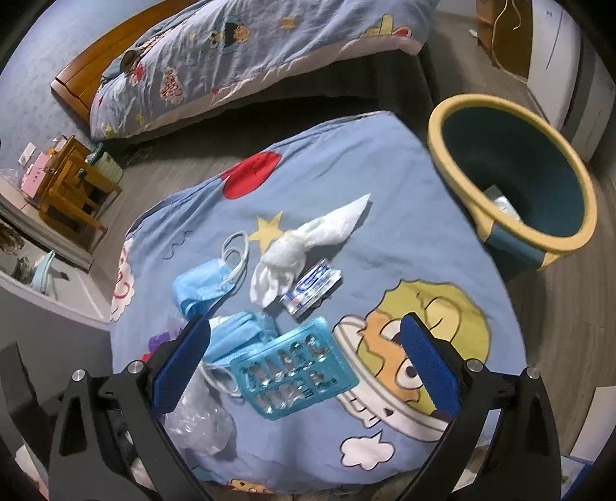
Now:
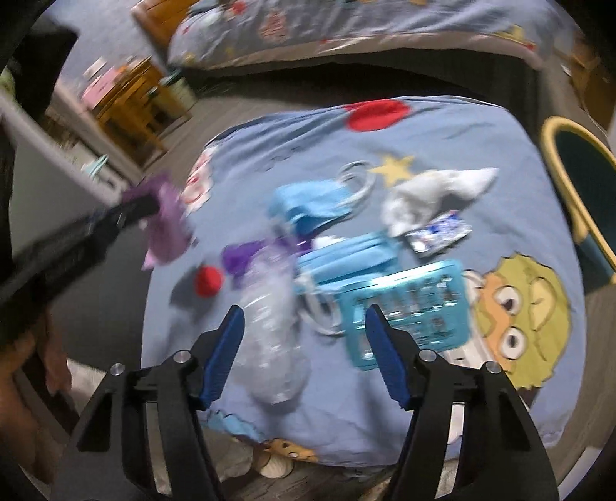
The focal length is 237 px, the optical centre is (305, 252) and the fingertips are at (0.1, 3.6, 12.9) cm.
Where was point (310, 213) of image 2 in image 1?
[200, 299]
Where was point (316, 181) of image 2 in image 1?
[201, 266]
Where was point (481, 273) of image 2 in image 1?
[362, 315]
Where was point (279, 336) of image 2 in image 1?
[196, 407]
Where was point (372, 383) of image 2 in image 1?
[282, 429]
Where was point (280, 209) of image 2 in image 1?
[177, 302]
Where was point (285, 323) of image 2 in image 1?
[198, 396]
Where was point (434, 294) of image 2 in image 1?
[304, 354]
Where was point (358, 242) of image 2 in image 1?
[234, 320]
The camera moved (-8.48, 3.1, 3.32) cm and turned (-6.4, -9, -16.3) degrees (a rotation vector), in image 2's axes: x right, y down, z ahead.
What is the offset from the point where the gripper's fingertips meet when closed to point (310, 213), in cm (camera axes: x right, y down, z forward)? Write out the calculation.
Match in image 1: (200, 299)
Lens distortion: too large to triangulate
Depth: about 21.2 cm
Right of the camera = (x - centre x) * depth / focal length = (310 - 305) * 21.2 / 237 = 0.4 cm
Down from the camera = (y - centre y) * depth / focal length = (213 - 252) * 21.2 / 237 = -3.5 cm
Offset = (right, down, depth) - fingertips = (0.4, -3.5, 21.2) - (0.1, 3.6, 12.9) = (0.3, -7.1, 8.3) cm
Would the fingertips close on that exact spot? no
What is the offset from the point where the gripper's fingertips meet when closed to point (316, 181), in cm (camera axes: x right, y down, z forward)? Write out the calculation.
Match in image 1: (201, 266)
Lens distortion: too large to triangulate
Depth: about 23.8 cm
Right of the camera: about 1.2 cm
Down from the camera: about -7.3 cm
Offset = (right, down, depth) - fingertips = (1.2, -7.3, 23.8) - (0.1, 3.6, 12.9) = (1.1, -10.9, 10.9) cm
Would the fingertips close on that exact spot? no
